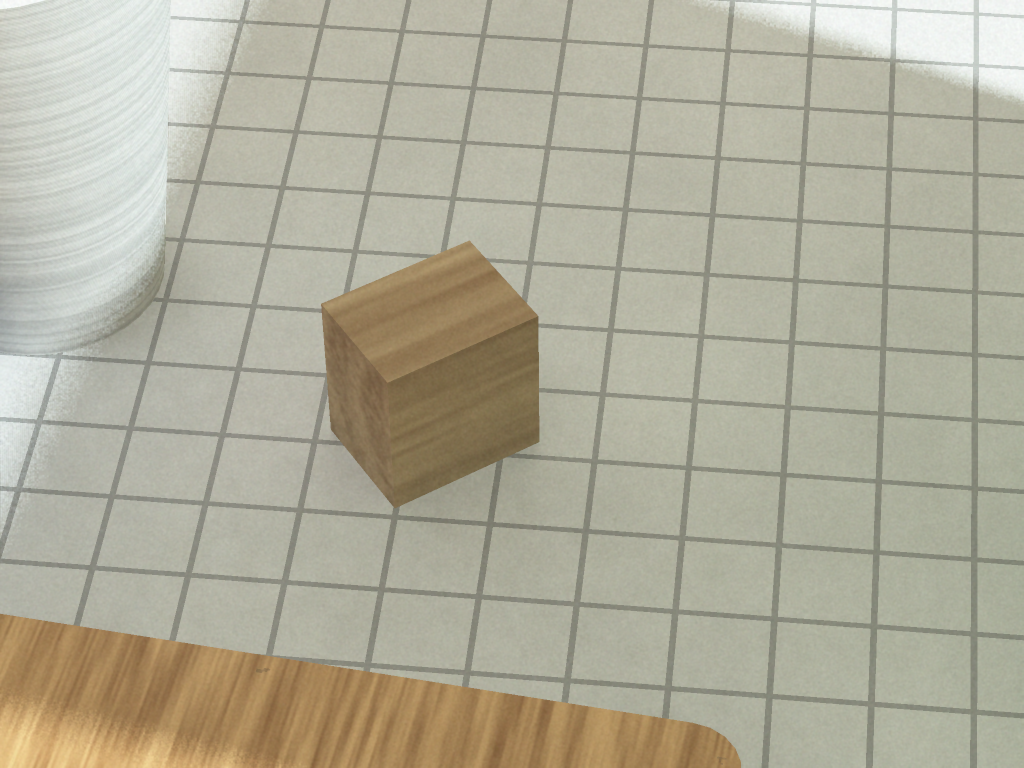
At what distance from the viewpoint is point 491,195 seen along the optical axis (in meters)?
0.674

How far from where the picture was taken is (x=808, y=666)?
0.578m

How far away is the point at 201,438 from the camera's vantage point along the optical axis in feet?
2.042

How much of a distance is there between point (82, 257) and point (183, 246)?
0.150 feet

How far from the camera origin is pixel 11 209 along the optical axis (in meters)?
0.604

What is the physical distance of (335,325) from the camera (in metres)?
0.596

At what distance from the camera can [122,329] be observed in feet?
2.116

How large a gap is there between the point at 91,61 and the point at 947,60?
0.219m

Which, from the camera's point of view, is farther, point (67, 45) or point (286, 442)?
point (286, 442)

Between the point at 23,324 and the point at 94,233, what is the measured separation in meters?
0.029

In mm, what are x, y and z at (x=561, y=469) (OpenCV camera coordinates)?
(10, 17, 615)

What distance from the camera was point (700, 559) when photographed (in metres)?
0.598

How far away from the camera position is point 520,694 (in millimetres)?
574

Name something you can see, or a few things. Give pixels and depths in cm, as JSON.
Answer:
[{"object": "block", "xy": [432, 372], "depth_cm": 58.8}]

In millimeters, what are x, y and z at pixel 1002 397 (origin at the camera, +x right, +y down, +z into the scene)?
(101, 3, 628)

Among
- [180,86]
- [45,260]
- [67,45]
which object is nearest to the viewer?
[67,45]

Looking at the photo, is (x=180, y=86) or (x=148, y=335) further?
(x=180, y=86)

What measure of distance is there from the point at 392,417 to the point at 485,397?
0.022 meters
